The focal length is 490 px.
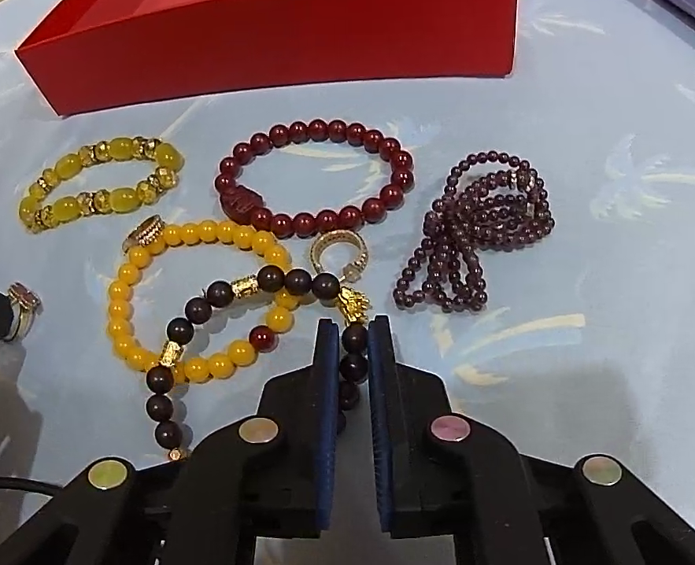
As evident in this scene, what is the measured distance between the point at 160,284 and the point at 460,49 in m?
0.144

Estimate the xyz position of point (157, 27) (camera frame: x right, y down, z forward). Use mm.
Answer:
(-81, -104, 174)

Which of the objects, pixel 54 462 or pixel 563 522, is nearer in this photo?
pixel 563 522

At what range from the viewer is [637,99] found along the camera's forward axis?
163mm

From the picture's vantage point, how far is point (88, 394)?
0.143 meters

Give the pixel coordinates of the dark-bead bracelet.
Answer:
(219, 295)

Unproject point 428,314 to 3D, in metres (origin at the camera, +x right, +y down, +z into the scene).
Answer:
(0.023, 0.009, 0.138)

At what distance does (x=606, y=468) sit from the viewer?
0.068 metres

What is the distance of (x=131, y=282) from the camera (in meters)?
0.162

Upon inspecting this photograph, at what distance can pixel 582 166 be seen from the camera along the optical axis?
0.153 meters

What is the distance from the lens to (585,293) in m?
0.131

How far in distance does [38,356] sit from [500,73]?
0.698ft

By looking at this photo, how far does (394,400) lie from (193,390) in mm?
73

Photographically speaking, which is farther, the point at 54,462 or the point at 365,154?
the point at 365,154

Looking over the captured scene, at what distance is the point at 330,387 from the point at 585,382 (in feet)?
0.233

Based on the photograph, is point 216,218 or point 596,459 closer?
point 596,459

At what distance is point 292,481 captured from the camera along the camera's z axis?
0.073 metres

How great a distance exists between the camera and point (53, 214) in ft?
0.603
